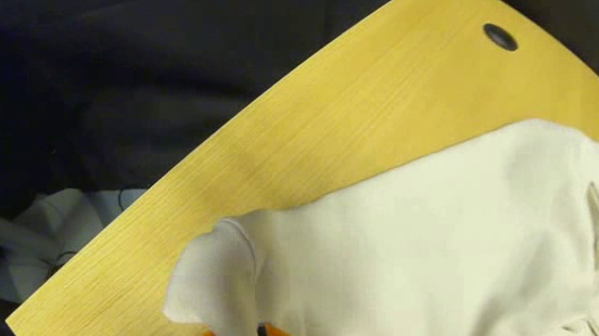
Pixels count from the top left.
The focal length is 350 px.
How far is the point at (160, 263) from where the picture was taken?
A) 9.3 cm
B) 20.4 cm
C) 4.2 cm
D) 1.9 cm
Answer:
B
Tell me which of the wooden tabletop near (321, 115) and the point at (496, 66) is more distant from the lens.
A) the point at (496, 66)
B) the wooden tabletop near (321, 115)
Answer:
A
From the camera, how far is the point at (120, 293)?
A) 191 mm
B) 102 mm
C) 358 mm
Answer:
A
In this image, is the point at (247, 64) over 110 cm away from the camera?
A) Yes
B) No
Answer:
B
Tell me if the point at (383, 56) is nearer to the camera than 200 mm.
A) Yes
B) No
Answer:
B
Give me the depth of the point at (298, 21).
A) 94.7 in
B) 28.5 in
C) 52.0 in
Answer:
B
